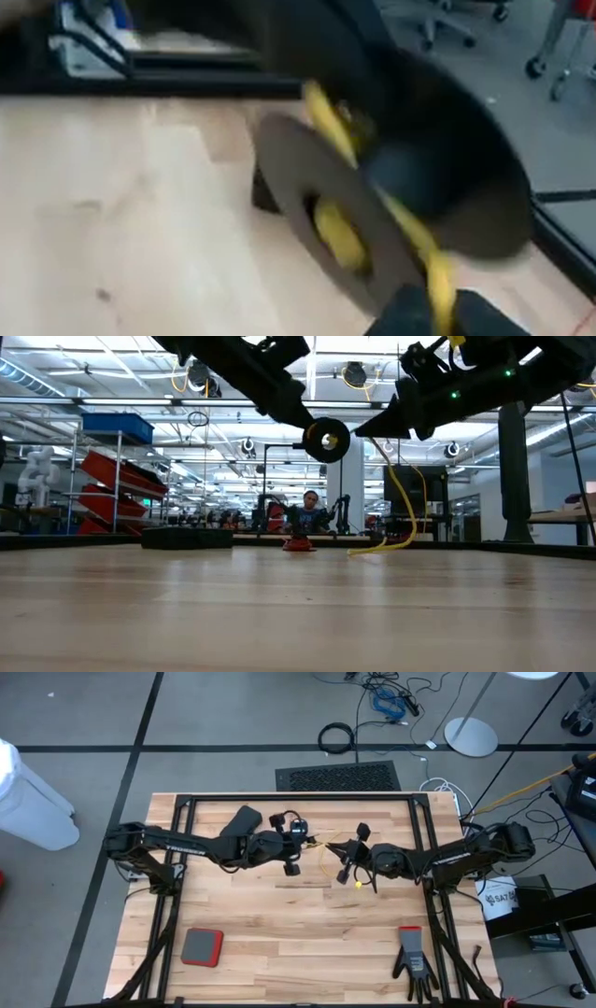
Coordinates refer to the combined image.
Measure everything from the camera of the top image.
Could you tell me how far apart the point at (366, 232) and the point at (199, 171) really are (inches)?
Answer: 14.5 in.
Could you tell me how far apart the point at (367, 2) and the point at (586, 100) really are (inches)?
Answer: 132.7 in.
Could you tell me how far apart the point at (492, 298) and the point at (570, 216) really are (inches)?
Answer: 72.4 in.
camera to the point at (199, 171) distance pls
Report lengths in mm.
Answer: 496 mm.
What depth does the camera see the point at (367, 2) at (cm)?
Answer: 15.7 cm.
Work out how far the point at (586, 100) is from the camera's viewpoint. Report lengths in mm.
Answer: 3138 mm.
